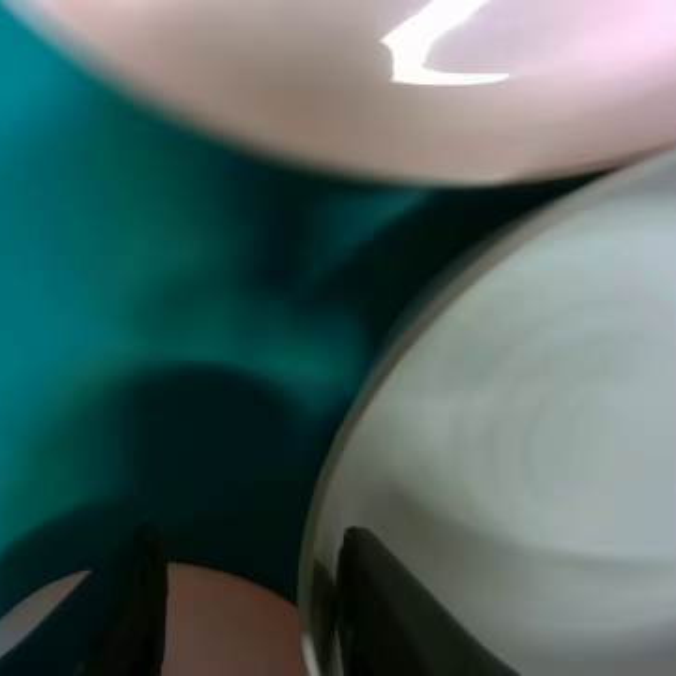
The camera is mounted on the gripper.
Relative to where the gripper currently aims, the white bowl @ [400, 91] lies 26 mm right and 66 mm up.
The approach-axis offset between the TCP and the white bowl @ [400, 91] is 41 mm.
